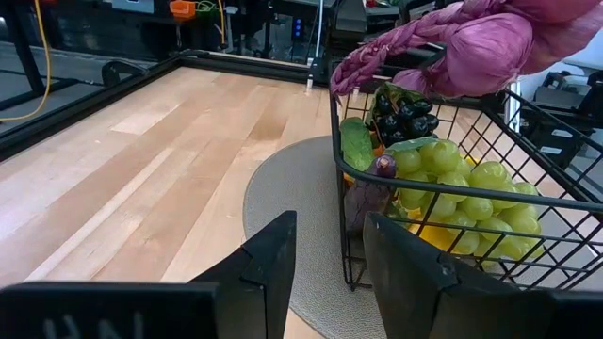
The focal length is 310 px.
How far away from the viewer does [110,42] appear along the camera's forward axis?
2.60m

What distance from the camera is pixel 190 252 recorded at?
10.85 inches

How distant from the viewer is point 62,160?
1.229 feet

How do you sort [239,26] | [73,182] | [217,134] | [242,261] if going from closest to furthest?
[242,261] < [73,182] < [217,134] < [239,26]

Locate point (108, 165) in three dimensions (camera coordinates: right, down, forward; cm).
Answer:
(-24.4, -0.8, 37.7)

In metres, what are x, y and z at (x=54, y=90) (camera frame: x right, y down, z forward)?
(-1.929, -0.627, 2.326)

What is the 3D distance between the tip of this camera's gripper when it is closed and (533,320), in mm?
75

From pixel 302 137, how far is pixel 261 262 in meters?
0.43

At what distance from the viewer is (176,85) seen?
642 millimetres

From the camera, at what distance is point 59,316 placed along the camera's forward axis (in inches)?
1.38

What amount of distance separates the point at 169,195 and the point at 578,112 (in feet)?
3.32

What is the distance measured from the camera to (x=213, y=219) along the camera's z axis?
31.4 centimetres

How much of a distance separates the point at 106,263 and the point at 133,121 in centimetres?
28.9

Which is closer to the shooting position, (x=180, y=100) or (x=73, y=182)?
(x=73, y=182)

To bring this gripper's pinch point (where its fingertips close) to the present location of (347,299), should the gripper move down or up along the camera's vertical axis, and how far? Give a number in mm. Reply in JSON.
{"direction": "down", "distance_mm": 87}

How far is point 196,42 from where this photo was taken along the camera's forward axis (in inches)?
80.55

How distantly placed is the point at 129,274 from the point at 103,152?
0.22 meters

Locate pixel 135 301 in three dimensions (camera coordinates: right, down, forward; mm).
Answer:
(-19, 15, 35)

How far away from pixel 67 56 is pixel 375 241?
3.78 m

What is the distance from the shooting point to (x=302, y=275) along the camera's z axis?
269mm

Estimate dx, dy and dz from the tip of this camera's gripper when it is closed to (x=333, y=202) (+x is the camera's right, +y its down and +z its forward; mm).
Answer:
(23, 17, 246)

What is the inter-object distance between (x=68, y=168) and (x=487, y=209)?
447mm

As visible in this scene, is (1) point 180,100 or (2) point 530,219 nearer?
(2) point 530,219

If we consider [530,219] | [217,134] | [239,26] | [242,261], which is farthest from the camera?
[239,26]

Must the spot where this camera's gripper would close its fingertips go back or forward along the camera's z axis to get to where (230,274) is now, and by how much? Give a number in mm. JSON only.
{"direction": "back", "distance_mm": 48}

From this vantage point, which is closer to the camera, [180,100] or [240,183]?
[240,183]

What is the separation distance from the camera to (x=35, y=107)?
82.35 inches
